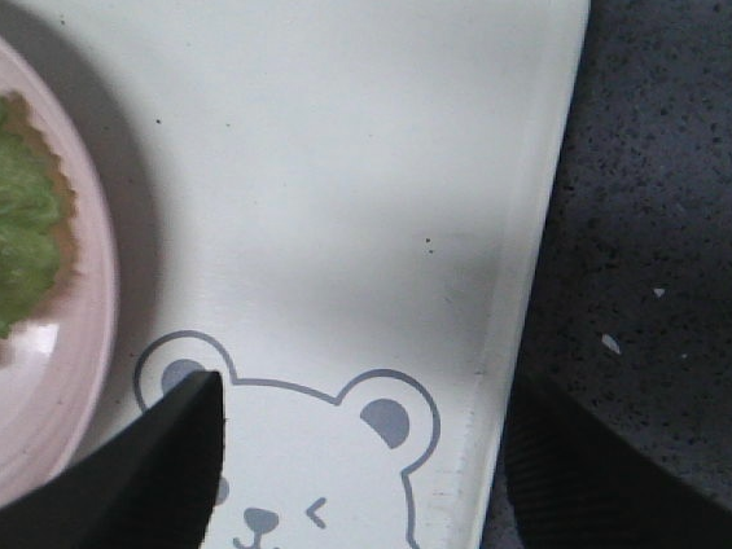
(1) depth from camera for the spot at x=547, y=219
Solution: 20.1cm or so.
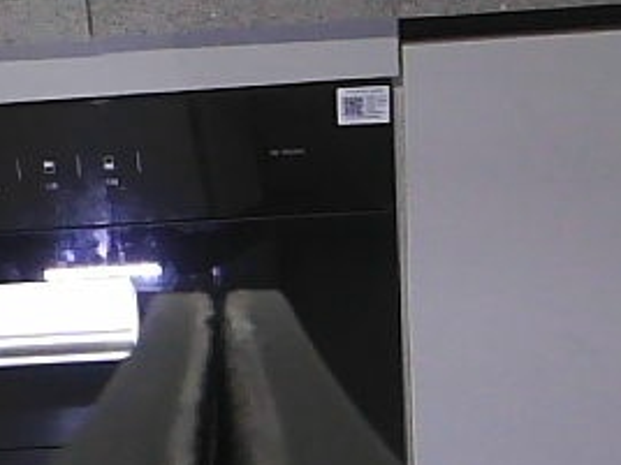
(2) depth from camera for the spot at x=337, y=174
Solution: 90.0cm or so.
